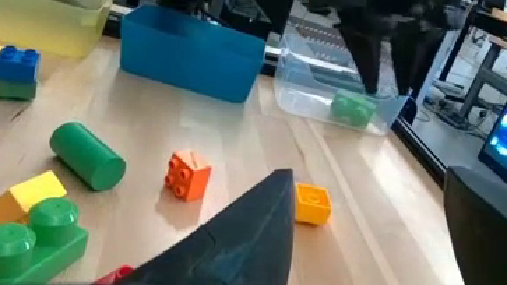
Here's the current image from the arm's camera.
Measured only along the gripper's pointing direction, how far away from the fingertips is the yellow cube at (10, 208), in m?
0.141 meters
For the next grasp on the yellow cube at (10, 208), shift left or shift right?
left
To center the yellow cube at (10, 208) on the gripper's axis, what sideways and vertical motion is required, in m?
0.201 meters left / 0.096 meters down
